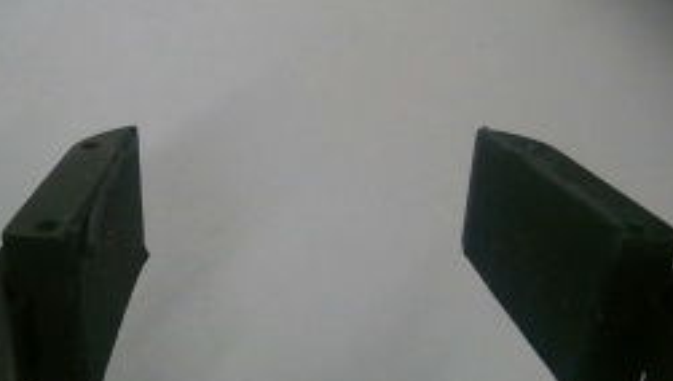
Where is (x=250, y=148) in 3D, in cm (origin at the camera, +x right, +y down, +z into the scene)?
(-2.7, -1.3, 18.1)

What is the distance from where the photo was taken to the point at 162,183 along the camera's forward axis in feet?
0.531

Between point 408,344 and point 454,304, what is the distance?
2.3 centimetres

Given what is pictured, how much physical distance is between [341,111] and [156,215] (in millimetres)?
78

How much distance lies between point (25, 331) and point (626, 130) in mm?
267

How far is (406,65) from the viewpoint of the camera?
22.9 cm

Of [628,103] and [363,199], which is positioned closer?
[363,199]

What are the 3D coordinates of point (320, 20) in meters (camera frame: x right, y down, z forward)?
(-0.007, -0.064, 0.218)

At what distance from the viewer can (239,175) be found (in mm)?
175

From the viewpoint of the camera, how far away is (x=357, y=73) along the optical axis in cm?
21.5

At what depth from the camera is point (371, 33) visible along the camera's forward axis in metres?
0.228

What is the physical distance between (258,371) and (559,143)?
160mm

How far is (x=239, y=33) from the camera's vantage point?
0.648 ft

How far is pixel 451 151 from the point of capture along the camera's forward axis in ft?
0.724

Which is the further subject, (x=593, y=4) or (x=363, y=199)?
(x=593, y=4)

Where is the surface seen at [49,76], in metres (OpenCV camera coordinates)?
(-0.084, -0.033, 0.159)

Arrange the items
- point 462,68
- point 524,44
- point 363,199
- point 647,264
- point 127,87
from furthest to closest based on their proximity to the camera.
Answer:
point 524,44, point 462,68, point 363,199, point 127,87, point 647,264

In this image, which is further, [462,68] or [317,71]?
[462,68]

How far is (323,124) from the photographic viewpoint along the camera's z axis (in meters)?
0.198

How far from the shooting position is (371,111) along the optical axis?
21.0 cm

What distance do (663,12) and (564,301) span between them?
12.20 inches

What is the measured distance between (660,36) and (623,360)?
29.3cm

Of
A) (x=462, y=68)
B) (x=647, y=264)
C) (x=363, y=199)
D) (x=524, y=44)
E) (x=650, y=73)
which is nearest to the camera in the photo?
(x=647, y=264)
